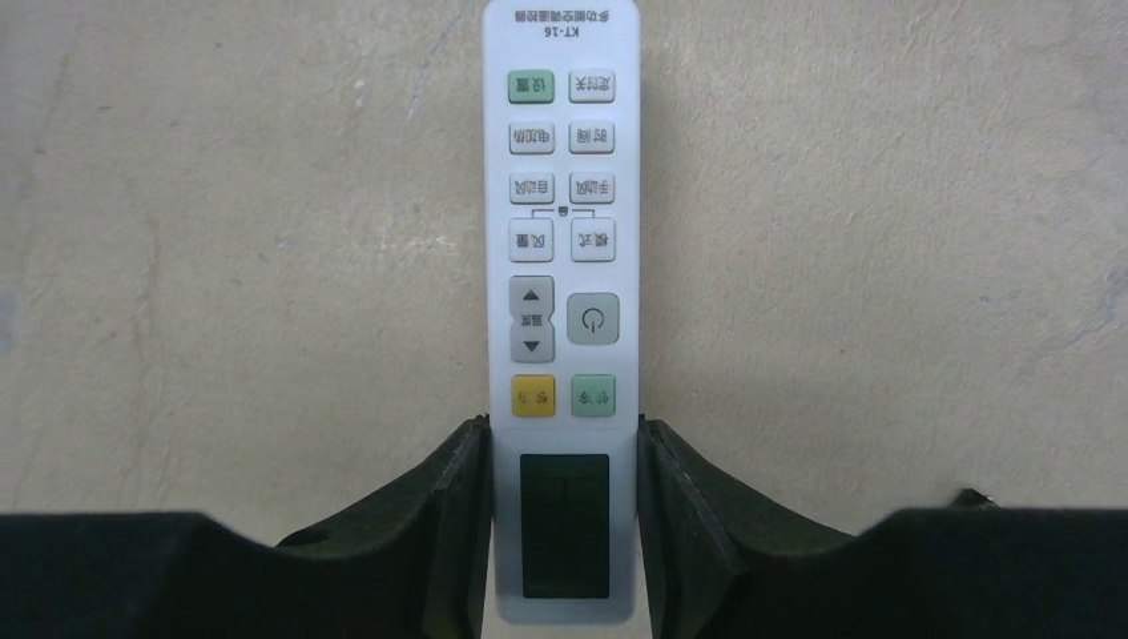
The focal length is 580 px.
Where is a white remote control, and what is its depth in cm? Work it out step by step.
Pixel: (562, 67)
Edges: (488, 311), (639, 311)
Size in the image = 639 − 488 = 151 px
True size ≈ 3.5 cm
Distance = focal length × true size / size in the image = 580 × 3.5 / 151 = 13.4 cm
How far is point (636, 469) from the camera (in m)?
0.14
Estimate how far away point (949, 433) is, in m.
0.17
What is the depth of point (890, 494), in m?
0.17
